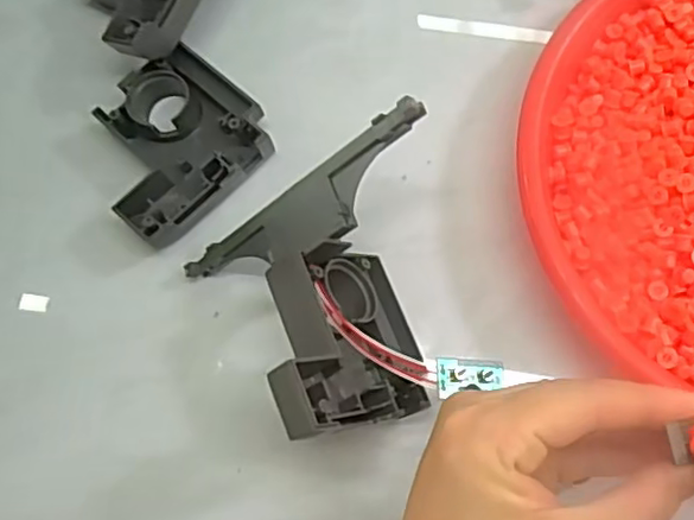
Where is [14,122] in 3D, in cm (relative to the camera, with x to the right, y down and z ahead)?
(-16.4, -7.0, 39.2)

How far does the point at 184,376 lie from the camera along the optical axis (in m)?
0.339

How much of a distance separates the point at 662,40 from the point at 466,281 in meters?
0.154

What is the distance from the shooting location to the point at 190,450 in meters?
0.330

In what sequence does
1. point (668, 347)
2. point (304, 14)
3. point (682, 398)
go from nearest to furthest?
point (682, 398) < point (668, 347) < point (304, 14)

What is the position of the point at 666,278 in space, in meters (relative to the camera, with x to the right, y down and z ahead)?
(0.144, 0.008, 0.299)

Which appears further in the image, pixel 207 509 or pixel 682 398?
pixel 207 509

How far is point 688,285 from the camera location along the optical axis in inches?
11.62

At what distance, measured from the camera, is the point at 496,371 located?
0.274 meters

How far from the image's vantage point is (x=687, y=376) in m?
0.284

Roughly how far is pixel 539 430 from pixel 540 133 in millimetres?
166

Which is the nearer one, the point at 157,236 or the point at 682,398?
the point at 682,398

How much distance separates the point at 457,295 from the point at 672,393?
5.46 inches

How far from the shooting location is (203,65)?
37.3 cm

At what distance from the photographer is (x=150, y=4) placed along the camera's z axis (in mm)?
372

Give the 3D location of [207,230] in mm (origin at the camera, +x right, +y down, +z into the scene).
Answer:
(-65, -14, 359)

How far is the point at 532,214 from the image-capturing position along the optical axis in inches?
12.07

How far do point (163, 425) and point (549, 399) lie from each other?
0.641 feet

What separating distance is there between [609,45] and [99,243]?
0.271 m

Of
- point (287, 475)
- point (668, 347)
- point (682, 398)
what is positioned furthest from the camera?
point (287, 475)

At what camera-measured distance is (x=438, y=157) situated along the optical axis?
1.167 feet

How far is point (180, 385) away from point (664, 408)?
0.218 metres
